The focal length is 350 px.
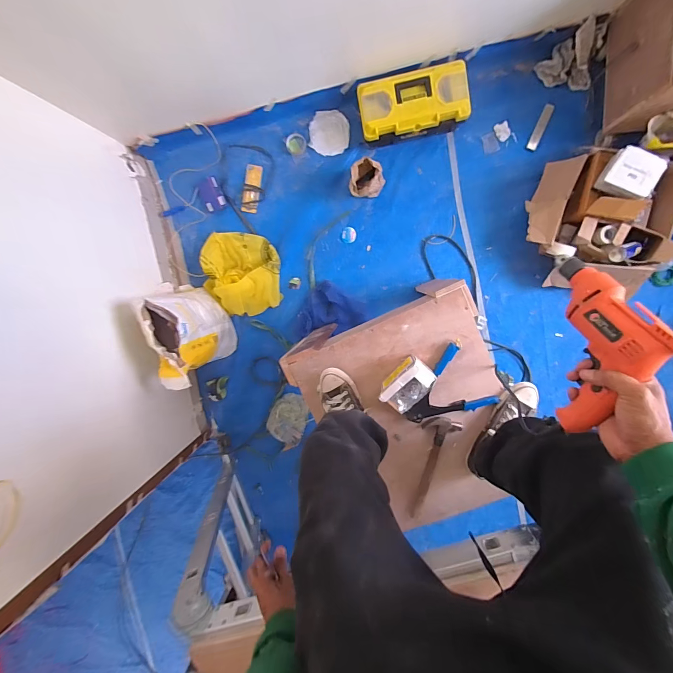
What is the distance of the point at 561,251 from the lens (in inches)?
50.77

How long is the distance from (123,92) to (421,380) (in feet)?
4.50

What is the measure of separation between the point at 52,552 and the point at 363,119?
179.1 centimetres

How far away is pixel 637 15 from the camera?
1.03m

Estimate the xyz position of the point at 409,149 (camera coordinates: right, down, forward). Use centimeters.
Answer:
(29.4, -74.8, 137.3)

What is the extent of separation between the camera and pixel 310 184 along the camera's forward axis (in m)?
1.44

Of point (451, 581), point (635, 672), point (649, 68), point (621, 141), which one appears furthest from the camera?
point (621, 141)

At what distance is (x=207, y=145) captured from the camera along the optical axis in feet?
4.60

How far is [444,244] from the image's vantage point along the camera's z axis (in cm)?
145.6

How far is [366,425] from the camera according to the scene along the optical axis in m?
0.85

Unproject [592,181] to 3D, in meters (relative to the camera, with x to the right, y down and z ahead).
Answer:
(0.855, -0.517, 1.142)

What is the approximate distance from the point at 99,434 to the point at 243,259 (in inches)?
33.33

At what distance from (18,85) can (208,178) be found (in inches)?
23.05

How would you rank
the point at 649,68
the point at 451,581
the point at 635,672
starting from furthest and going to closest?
the point at 649,68 → the point at 451,581 → the point at 635,672

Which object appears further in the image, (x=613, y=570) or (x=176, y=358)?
(x=176, y=358)

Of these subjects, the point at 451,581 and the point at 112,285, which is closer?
the point at 451,581

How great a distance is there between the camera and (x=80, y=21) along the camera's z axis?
1.01 metres

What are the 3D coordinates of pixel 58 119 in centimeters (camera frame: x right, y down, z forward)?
(-90.9, -71.2, 114.2)

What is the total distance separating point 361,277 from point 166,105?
964mm

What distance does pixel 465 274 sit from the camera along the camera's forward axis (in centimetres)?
145.3

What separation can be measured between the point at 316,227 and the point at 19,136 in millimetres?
984

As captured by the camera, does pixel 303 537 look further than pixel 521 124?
No

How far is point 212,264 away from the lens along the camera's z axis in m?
1.48
